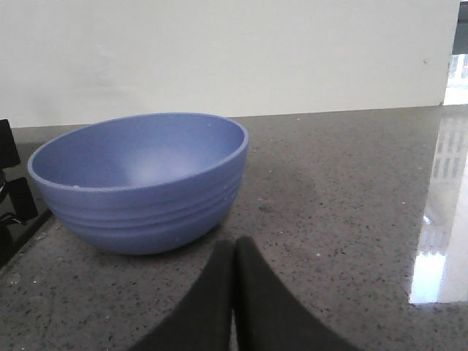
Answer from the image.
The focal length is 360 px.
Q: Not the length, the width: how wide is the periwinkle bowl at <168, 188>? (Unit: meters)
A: 0.121 m
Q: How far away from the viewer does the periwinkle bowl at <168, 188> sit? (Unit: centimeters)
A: 19.3 cm
